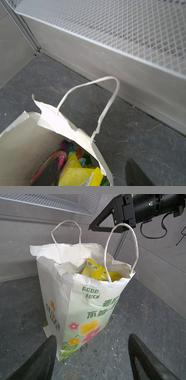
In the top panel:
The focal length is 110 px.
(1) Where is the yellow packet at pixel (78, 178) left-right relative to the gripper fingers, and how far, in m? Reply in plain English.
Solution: Compared with the fingertips, the yellow packet at pixel (78, 178) sits off to the side by 0.021 metres left.
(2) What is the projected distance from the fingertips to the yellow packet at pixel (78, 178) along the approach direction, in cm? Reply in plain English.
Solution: Along the tool axis, the yellow packet at pixel (78, 178) sits beyond the tool tip by 4.6 centimetres.
